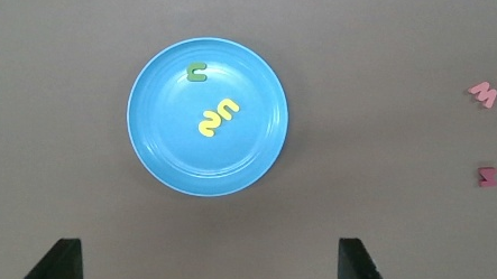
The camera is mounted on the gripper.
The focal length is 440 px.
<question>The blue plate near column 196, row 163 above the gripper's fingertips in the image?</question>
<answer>Yes.</answer>
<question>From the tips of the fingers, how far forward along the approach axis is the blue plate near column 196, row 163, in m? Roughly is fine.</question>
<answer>Something like 0.38 m.</answer>
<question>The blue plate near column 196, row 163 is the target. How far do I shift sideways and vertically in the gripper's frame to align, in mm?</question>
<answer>You'd move 44 mm to the left and 73 mm down.</answer>
